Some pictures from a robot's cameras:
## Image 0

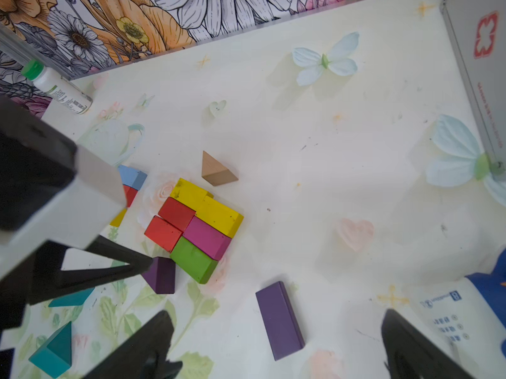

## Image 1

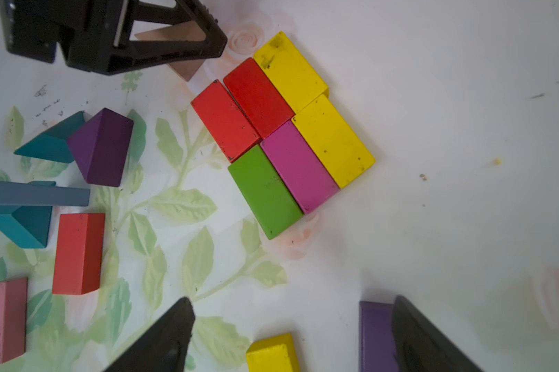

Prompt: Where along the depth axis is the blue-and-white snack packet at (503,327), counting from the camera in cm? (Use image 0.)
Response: Estimated at 14.1cm.

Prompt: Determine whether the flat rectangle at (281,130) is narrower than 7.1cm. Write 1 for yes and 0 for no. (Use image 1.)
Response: 1

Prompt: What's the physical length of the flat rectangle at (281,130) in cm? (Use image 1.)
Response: It measures roughly 6.0cm.

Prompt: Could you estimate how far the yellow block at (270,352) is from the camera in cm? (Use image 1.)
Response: The depth is 15.3cm.

